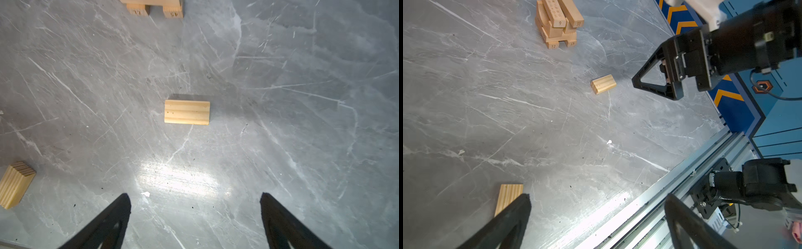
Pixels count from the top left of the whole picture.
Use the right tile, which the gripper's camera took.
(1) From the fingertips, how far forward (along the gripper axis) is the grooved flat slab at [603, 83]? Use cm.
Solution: 27.3 cm
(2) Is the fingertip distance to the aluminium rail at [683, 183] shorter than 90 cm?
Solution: Yes
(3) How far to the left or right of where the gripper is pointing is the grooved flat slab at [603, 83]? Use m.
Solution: 0.018 m to the right
